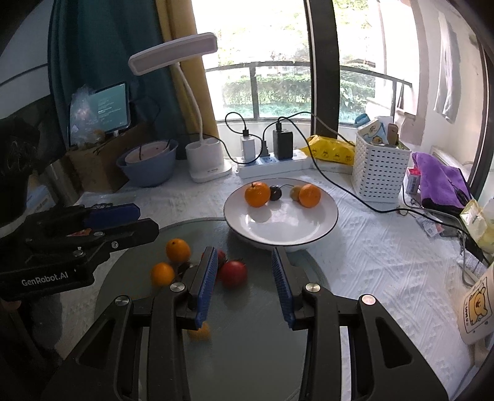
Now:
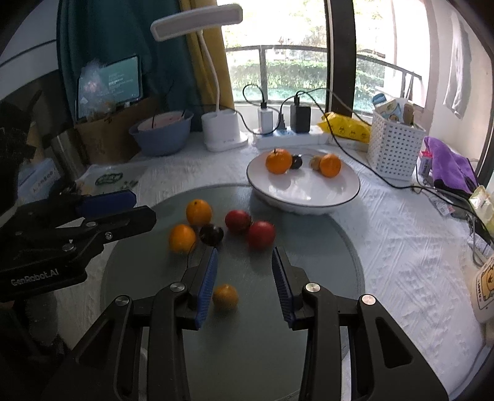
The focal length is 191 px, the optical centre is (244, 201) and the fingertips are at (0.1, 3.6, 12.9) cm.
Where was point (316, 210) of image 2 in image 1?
[290, 247]
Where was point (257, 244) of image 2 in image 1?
[230, 284]
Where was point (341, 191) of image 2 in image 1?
[319, 223]
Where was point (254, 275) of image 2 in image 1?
[228, 311]
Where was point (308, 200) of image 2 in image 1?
[283, 235]
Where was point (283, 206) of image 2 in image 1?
[256, 245]
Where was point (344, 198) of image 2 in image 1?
[321, 231]
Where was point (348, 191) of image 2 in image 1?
[327, 222]
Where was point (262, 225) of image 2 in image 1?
[235, 265]
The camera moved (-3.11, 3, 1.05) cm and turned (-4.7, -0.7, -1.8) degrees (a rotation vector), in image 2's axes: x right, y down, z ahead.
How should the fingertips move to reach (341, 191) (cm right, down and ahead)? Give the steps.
Match in image 1: (319, 223)
Lens distortion: too large to triangulate
Depth by eye ~ 26.7 cm
Right of the camera ~ 15.2 cm
Down from the camera ~ -1.7 cm
Offset = (right, down, depth) - fingertips = (15.2, -1.7, 26.7) - (0.1, 3.6, 12.9) = (15.1, -5.3, 13.8) cm
Between the fingers? no
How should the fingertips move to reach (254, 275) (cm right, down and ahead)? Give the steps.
Match in image 1: (228, 311)
Lens distortion: too large to triangulate
Depth by eye ~ 18.6 cm
Right of the camera ~ 1.0 cm
Down from the camera ~ 7.7 cm
Offset = (right, down, depth) - fingertips = (1.0, 7.7, 18.6) - (0.1, 3.6, 12.9) = (0.9, 4.1, 5.7) cm
Between the fingers? no
